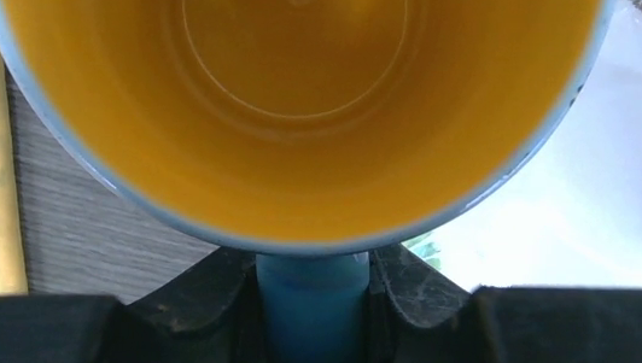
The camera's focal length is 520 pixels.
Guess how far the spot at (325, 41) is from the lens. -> It's 13.2 cm away.
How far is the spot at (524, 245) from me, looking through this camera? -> It's 19.7 cm away.
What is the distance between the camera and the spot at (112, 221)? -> Roughly 19.2 cm.
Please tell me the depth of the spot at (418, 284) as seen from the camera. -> 8.8 cm, roughly.
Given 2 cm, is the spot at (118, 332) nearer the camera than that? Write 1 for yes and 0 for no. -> 0
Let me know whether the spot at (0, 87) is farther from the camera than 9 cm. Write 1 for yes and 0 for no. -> 1
